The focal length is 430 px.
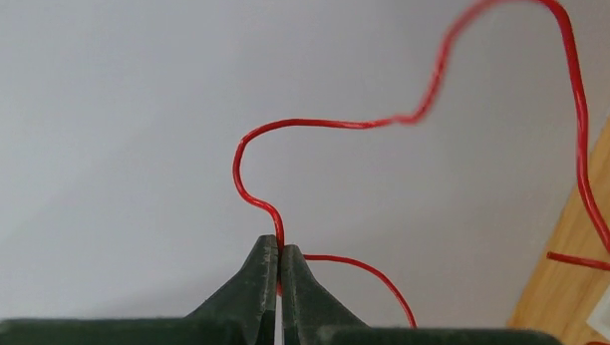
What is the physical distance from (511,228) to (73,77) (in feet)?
2.106

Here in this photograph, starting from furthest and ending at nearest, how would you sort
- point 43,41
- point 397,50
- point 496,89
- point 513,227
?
point 513,227
point 496,89
point 397,50
point 43,41

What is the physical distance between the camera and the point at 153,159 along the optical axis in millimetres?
534

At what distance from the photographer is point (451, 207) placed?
637mm

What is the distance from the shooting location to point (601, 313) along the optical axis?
19.35 inches

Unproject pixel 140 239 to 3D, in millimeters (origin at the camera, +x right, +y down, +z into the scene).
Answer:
(-217, 88, 551)

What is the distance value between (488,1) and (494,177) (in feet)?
0.789

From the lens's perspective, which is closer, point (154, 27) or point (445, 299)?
point (154, 27)

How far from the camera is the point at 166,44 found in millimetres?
509

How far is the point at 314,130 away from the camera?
56.9cm

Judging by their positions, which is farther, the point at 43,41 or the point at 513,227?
the point at 513,227

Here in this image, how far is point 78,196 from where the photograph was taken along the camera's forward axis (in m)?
0.523

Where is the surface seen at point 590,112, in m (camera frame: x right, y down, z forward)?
(0.412, -0.087, 0.644)

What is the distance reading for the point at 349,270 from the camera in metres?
0.627

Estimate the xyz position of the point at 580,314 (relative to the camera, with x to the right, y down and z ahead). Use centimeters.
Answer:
(37.6, 19.5, 59.4)

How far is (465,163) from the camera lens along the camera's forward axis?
2.049 feet

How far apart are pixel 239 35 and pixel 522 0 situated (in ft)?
1.223

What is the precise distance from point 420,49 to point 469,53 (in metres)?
0.071

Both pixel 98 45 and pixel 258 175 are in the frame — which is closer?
pixel 98 45

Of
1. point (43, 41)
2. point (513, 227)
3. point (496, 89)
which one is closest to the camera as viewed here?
point (43, 41)

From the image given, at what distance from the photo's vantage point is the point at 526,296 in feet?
2.245

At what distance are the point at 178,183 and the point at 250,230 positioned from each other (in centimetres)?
11.5

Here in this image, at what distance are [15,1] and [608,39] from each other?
2.482 feet
